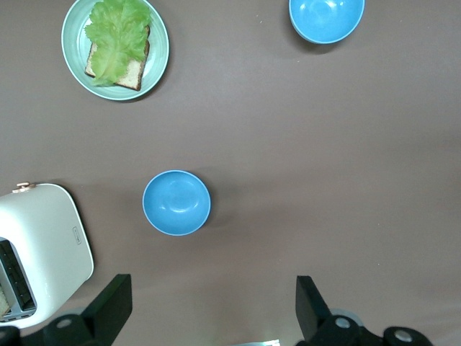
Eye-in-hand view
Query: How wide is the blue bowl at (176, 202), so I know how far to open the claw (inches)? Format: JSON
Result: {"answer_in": 5.4}
